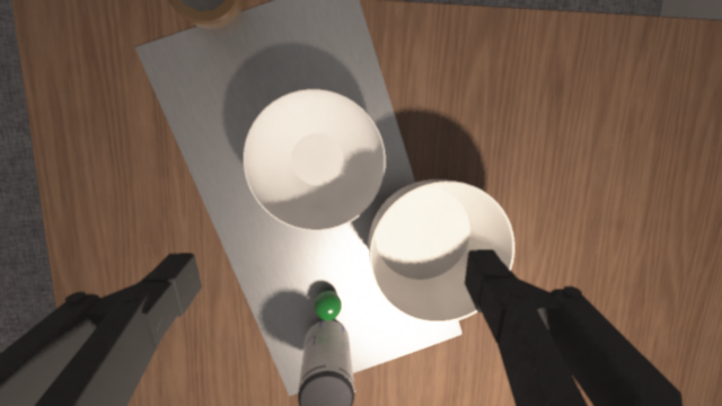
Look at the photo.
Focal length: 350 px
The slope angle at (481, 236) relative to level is 73°.
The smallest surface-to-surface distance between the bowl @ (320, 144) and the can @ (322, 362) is 5.9 inches.
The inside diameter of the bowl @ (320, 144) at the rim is 6.4 inches.
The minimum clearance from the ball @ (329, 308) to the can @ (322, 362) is 0.4 inches.
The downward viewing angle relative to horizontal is 78°.
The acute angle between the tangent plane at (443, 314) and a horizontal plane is 88°.
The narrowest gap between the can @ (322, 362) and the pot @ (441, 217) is 3.7 inches.
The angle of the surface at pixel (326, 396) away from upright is 90°.
